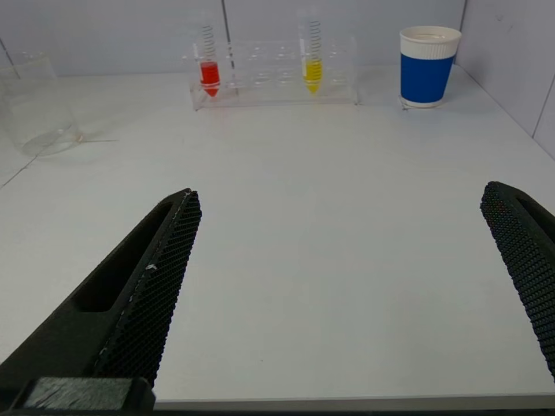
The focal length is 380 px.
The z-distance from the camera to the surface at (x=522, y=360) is 21.0 cm.
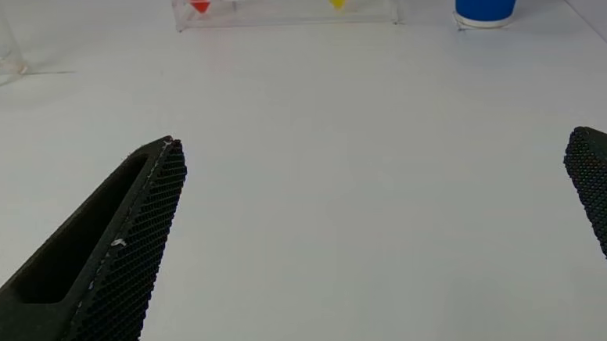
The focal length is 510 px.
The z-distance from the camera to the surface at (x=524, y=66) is 44.4 cm.
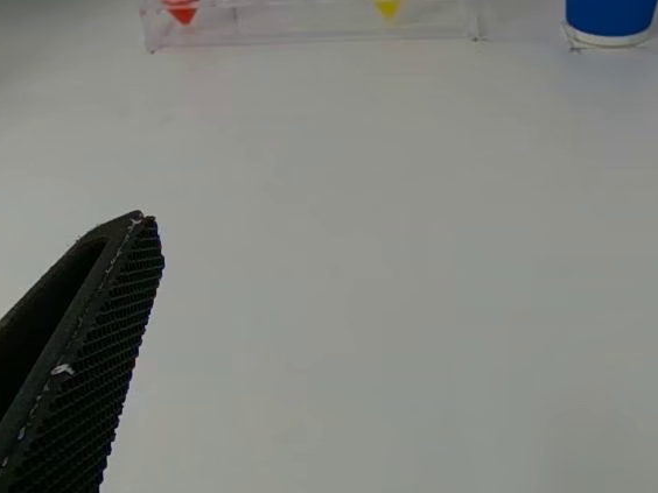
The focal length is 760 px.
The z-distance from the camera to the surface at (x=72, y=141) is 45.5 cm.
